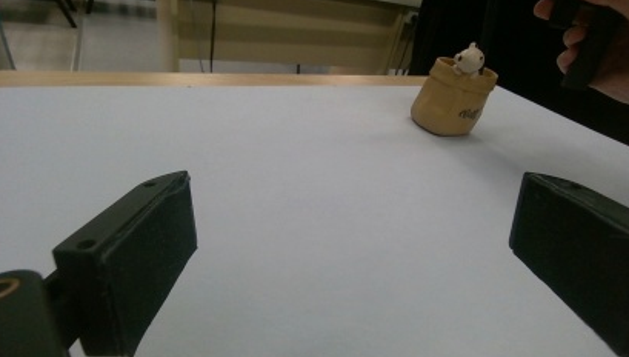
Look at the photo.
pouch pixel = x=454, y=99
